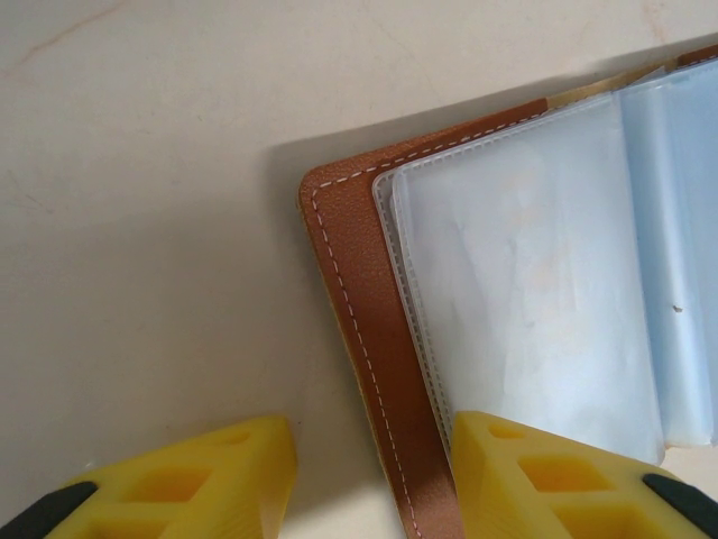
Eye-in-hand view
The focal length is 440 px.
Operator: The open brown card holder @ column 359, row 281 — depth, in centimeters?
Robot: 8.7 cm
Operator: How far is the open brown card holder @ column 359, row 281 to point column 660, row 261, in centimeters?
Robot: 7.7 cm
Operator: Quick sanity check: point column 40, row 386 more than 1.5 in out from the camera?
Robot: yes
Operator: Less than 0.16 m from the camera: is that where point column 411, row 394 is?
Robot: yes
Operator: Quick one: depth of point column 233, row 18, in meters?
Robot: 0.077 m
